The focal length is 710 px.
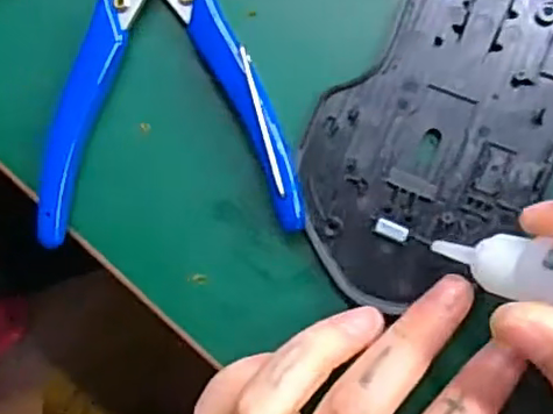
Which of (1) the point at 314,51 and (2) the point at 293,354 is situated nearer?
(2) the point at 293,354

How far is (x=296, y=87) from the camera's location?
237 millimetres

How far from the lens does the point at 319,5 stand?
0.240 metres

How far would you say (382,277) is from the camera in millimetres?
234

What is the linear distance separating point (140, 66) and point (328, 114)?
0.068 metres

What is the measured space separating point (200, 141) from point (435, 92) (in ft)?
0.261

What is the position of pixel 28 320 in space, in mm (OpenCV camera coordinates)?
(-357, 163, 994)

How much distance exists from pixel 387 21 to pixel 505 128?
0.051 m

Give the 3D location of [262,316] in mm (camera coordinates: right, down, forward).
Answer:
(-5, 37, 240)

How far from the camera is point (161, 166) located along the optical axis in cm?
24.5

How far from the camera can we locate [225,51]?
23.3 cm

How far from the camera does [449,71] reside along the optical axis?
23.2 centimetres

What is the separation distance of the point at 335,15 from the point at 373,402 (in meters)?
0.125

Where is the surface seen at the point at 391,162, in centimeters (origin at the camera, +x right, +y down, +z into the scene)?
(3.7, -1.5, 23.4)

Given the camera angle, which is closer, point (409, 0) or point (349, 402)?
point (349, 402)

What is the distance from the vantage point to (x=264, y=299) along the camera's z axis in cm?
24.0

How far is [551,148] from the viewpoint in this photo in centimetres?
22.7

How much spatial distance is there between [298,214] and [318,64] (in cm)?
5.2

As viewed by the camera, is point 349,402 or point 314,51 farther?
point 314,51

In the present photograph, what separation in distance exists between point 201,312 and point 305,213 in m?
0.050

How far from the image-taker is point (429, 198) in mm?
231
